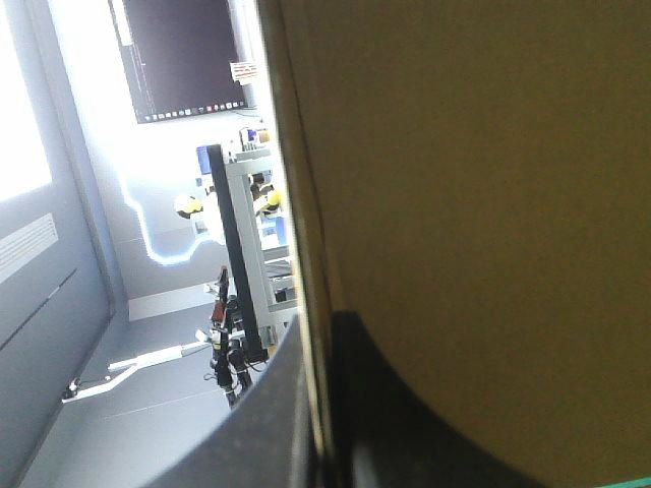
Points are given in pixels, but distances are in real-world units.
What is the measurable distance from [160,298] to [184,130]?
178.6 cm

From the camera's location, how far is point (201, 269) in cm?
543.5

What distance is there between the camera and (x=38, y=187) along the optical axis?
417.3 cm

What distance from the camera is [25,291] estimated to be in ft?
12.040

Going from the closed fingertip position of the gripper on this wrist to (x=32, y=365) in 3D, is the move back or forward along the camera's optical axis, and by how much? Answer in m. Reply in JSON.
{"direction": "forward", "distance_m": 3.417}

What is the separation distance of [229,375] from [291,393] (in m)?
2.120

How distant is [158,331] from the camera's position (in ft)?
16.271

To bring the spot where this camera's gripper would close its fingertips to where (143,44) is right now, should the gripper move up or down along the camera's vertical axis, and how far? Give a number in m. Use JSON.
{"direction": "up", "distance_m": 1.729}

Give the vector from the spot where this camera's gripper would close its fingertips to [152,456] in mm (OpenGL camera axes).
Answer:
(-1135, -1564, -3276)

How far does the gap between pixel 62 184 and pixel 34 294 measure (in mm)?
1265

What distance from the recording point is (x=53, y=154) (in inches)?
180.65

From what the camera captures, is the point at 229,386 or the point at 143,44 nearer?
the point at 229,386

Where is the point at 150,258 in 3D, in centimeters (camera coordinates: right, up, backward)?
(-180.5, -42.1, -530.9)

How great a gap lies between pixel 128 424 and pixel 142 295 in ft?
6.189

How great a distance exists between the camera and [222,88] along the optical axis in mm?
5126

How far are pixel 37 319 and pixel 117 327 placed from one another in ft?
4.319

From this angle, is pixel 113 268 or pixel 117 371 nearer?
pixel 117 371

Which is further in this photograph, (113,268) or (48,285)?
(113,268)

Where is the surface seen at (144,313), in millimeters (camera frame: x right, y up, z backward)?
(-1834, -986, -5247)

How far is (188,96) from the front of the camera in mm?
5077

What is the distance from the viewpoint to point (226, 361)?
206.2 centimetres

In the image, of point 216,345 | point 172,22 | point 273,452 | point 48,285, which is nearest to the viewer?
point 273,452

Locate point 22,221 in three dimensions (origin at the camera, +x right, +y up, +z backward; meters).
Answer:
(-2.250, -0.017, -3.829)

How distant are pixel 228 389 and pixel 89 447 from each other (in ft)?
6.660

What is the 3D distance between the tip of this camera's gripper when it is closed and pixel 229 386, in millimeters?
2104

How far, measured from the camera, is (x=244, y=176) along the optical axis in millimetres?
1901

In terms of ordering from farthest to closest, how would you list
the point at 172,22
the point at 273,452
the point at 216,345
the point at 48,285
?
the point at 172,22
the point at 48,285
the point at 216,345
the point at 273,452
